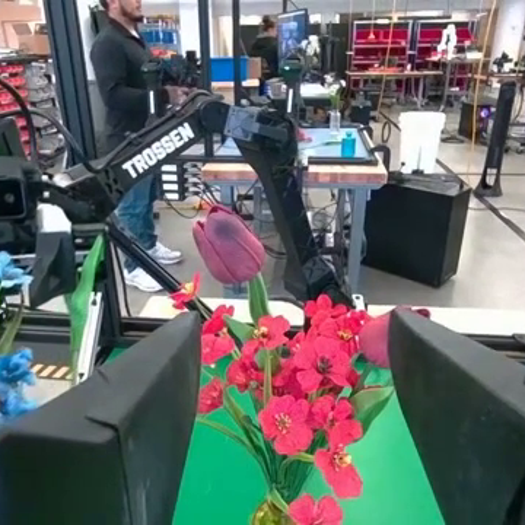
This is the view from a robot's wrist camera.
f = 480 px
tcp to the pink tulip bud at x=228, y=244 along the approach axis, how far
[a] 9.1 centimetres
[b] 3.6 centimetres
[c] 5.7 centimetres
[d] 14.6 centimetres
[d]

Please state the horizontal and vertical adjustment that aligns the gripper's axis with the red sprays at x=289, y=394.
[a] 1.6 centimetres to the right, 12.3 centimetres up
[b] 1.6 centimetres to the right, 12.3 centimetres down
[b]

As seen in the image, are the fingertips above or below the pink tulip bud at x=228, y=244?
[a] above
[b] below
[b]

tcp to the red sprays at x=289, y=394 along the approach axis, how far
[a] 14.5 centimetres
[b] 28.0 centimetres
[a]

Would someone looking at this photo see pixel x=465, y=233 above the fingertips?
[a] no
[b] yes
[b]

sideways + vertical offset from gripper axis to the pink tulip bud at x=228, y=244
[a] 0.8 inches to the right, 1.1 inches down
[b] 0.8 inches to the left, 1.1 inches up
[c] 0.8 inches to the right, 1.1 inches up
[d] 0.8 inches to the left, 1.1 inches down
[d]

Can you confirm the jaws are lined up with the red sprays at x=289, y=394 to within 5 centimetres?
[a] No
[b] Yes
[a]

